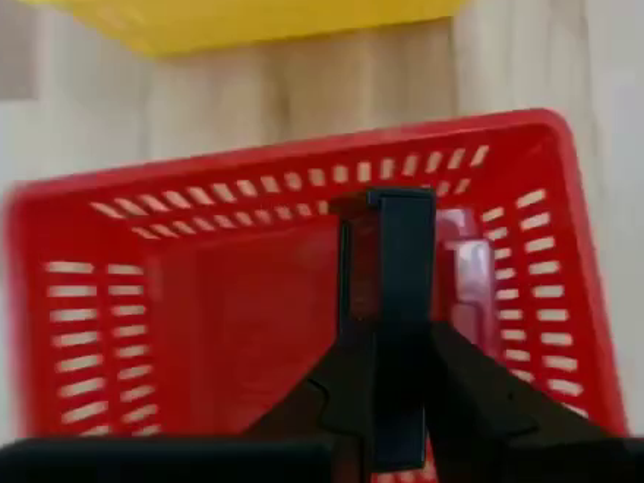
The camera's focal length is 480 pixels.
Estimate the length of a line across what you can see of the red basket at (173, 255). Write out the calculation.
Physical size ≈ 15.0 cm
Opposite edges: (14, 318), (596, 270)
Apparent size = √((596 - 14)² + (318 - 270)²) = 584 px
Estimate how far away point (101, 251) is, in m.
0.152
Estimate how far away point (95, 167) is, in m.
0.181
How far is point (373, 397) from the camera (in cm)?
7.2
